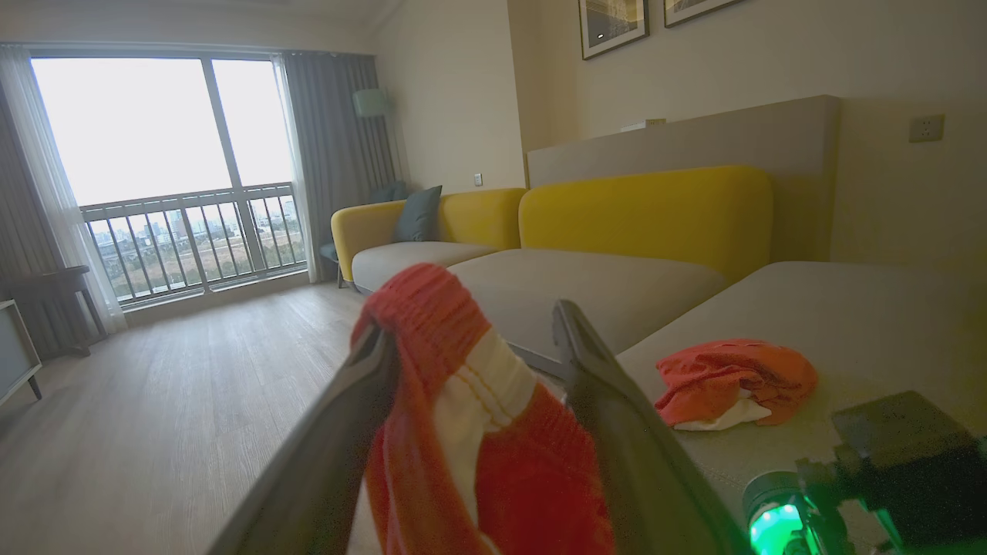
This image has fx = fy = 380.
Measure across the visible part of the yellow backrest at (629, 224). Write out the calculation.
Physical size ≈ 113.6 cm
Edge pixels: (519, 224), (771, 224)
Size in the image = 771 - 519 = 252 px
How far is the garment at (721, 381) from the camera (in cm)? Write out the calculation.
Physical size ≈ 19.6 cm
Edge pixels: (666, 383), (816, 380)
Size in the image = sqrt((816 - 666)^2 + (383 - 380)^2) = 150 px
Depth = focal length * physical size / size in the image = 380 * 19.6 / 150 = 49.7 cm
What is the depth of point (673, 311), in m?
1.064
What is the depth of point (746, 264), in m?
1.321
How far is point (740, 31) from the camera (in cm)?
163.2
